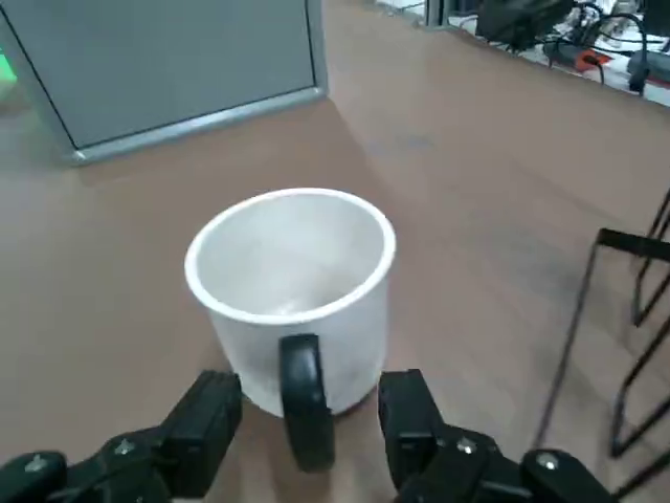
Which of the white cup at (x=294, y=283) and the spot at (x=326, y=24) is at the front, depth-wise?

The white cup at (x=294, y=283) is nearer the lens.

Which is at less depth: the spot at (x=653, y=268) or the spot at (x=584, y=213)?

The closer one is the spot at (x=653, y=268).

How far away from the viewer does the spot at (x=467, y=90) sit?

Close to 56.0 centimeters.

